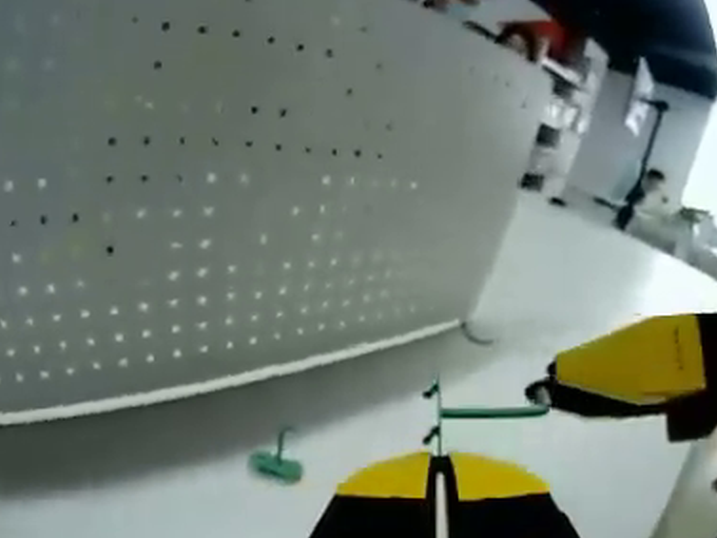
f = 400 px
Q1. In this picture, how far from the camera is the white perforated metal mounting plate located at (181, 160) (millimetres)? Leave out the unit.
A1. 261

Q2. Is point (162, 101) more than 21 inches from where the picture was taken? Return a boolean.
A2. False

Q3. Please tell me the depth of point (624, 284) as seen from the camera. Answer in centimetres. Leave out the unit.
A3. 92.6

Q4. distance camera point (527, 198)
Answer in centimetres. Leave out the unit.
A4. 171.5

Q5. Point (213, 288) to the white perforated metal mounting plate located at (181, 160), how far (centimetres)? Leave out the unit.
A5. 11.1

